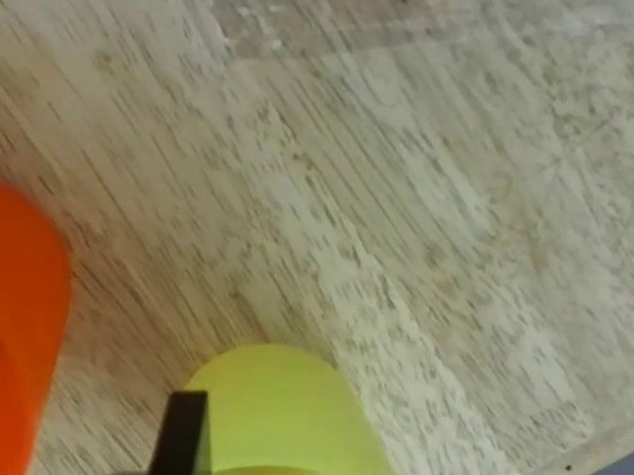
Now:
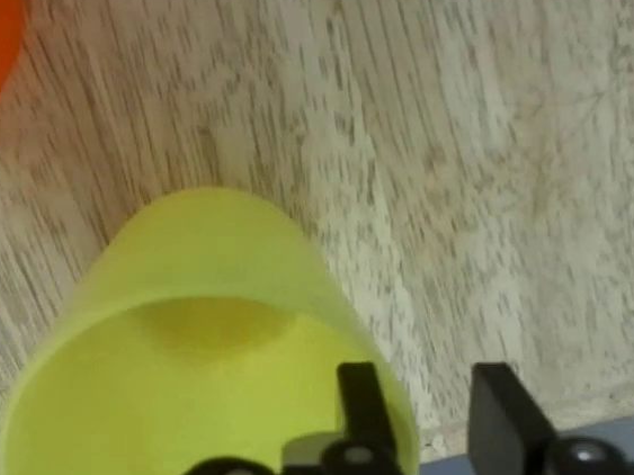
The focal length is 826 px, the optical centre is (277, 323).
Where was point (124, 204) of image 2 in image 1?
[188, 370]
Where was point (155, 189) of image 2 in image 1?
[210, 351]
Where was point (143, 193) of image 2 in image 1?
[201, 357]
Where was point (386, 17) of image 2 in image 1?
[353, 159]
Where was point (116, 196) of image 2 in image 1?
[180, 366]
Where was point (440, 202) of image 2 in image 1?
[452, 288]
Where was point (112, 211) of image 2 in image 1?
[180, 378]
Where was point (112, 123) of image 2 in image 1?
[159, 311]
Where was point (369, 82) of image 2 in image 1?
[357, 213]
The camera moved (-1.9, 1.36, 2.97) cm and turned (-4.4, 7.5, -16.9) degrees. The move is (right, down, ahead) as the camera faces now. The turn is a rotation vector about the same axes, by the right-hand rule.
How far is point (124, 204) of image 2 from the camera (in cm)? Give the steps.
In image 1: (188, 370)
Lens distortion: small
Without the rotation = (188, 370) rotated by (4.4, -7.5, 16.9) degrees = (77, 263)
Shift in y = 263 - 204 = 59 px
Pixels from centre = 263 - 323 = -60 px
Depth = (focal length · move down - pixels from centre · move ahead) / shift = (826 · 1.36 - (-60) · 2.97) / 59 = (1123.36 - (-178.2)) / 59 = 1301.56 / 59 = 22.1 cm
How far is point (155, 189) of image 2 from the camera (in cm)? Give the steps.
In image 1: (210, 351)
Lens distortion: small
Without the rotation = (210, 351) rotated by (4.4, -7.5, 16.9) degrees = (105, 251)
Shift in y = 251 - 189 = 62 px
Pixels from centre = 251 - 323 = -72 px
Depth = (focal length · move down - pixels from centre · move ahead) / shift = (826 · 1.36 - (-72) · 2.97) / 62 = (1123.36 - (-213.84)) / 62 = 1337.2 / 62 = 21.6 cm
